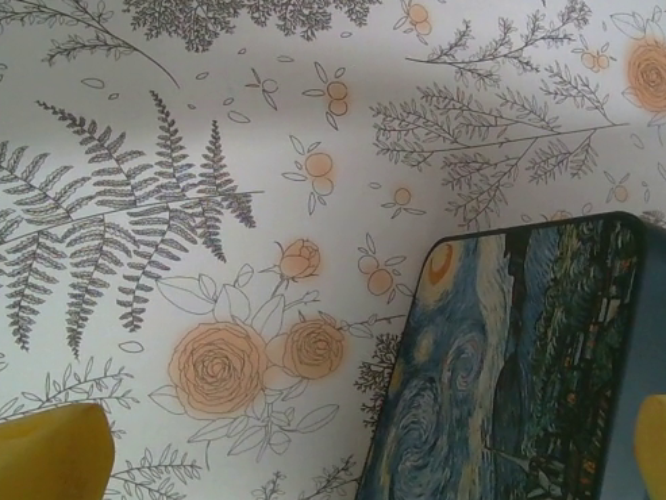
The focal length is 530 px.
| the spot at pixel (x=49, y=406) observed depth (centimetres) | 21.0 |
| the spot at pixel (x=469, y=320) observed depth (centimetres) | 19.0 |
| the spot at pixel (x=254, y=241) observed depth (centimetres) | 23.3 |
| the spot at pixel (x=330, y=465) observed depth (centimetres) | 23.6 |
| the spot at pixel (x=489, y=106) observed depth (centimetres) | 26.7 |
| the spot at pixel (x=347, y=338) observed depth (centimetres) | 24.1 |
